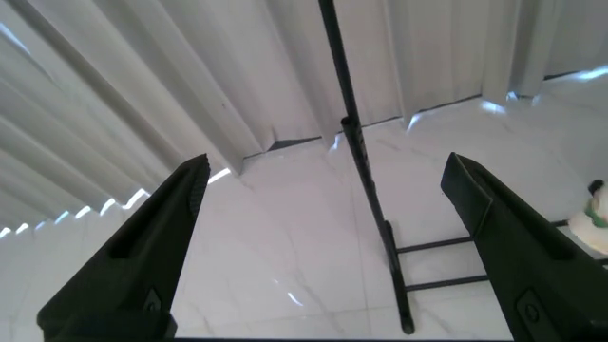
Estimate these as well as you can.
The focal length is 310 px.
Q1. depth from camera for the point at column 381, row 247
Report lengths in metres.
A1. About 1.182 metres.

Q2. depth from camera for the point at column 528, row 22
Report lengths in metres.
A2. About 1.163 metres.

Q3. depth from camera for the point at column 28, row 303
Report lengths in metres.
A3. About 1.589 metres.

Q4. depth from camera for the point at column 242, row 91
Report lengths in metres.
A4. About 1.442 metres.

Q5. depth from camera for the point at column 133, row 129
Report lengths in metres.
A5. About 1.416 metres.

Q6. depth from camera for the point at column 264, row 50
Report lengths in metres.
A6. About 1.287 metres.

